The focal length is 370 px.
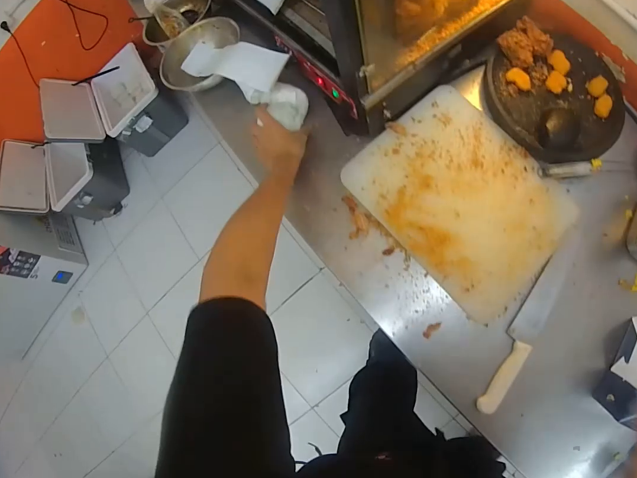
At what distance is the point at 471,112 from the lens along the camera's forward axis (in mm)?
580

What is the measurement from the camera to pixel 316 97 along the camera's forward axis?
0.67m

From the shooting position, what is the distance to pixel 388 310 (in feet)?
1.86

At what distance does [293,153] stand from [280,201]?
10.7cm

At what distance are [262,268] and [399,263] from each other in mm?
260

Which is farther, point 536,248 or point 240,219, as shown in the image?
point 536,248

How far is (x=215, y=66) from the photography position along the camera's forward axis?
26.56 inches

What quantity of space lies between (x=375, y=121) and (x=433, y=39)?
169mm

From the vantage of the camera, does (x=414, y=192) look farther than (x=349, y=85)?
Yes

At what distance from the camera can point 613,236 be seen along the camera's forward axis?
0.49 meters

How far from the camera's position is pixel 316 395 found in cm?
137.4

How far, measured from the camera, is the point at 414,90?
585 millimetres

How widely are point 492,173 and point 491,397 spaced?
375mm

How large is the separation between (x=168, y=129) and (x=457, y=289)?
60.30 inches

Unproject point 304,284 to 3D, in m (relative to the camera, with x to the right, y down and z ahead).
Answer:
(-0.054, 0.178, 1.418)

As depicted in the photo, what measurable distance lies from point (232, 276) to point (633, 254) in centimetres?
66.9

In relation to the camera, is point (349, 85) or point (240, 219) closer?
point (240, 219)

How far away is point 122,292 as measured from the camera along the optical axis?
154.2 cm

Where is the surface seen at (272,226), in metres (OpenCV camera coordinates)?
(-0.059, -0.015, 0.460)

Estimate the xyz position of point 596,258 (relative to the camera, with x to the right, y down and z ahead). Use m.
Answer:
(0.476, 0.041, 0.496)

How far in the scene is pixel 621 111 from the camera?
1.587 feet
